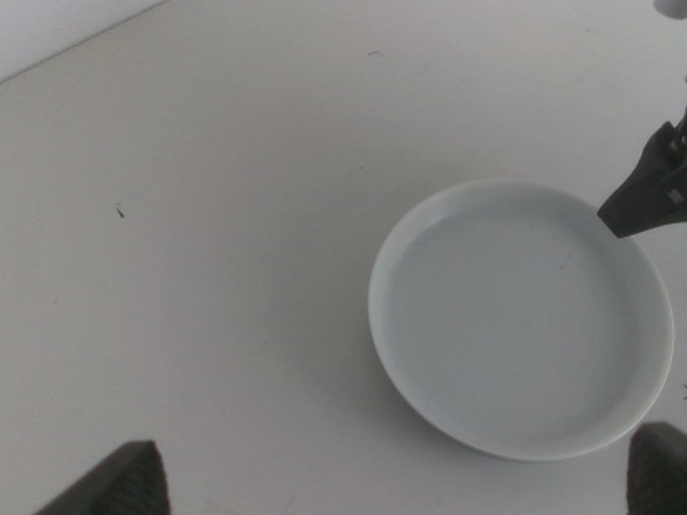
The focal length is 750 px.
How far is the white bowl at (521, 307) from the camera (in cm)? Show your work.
Actual span ~ 18.7 cm
Edges: (399, 224), (641, 419)
Span in the image = sqrt((641 - 399)**2 + (419 - 224)**2) = 311 px
Depth = focal length * actual span / span in the image = 750 * 18.7 / 311 = 45.1 cm
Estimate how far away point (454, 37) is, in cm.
62.5
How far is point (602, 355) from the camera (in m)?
0.472
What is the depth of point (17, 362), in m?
0.461
